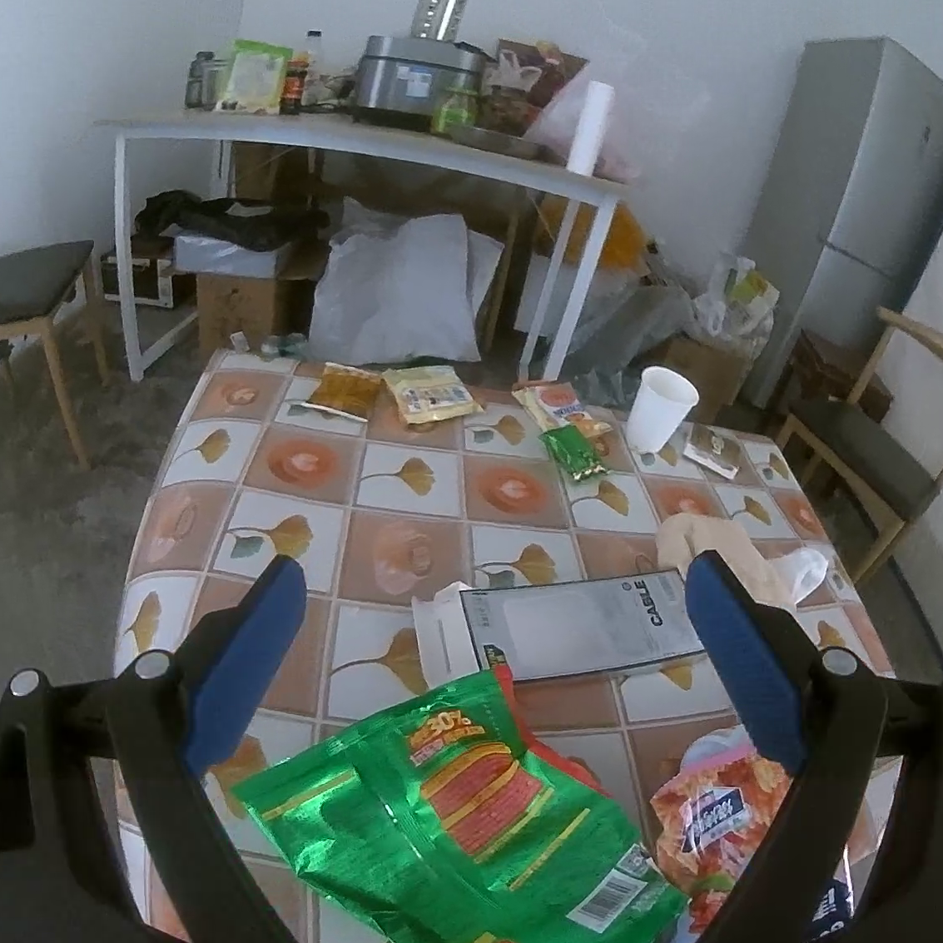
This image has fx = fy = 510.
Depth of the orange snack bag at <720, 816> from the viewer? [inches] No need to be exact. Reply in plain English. The estimated depth of the orange snack bag at <720, 816> from the camera is 8 in.
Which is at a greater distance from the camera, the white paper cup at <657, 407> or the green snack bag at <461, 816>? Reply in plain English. Between the white paper cup at <657, 407> and the green snack bag at <461, 816>, the greater distance from the camera belongs to the white paper cup.
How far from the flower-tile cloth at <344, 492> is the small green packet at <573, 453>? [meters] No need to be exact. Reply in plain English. Straight-line distance, the small green packet at <573, 453> to the flower-tile cloth at <344, 492>: 0.23 m.
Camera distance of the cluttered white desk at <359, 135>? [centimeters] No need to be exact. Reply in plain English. Measured from the camera, the cluttered white desk at <359, 135> is 82 cm away.
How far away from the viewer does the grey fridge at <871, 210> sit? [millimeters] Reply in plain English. The estimated depth of the grey fridge at <871, 210> from the camera is 1381 mm.
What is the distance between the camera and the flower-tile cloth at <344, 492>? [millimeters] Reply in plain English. The camera is separated from the flower-tile cloth at <344, 492> by 430 mm.
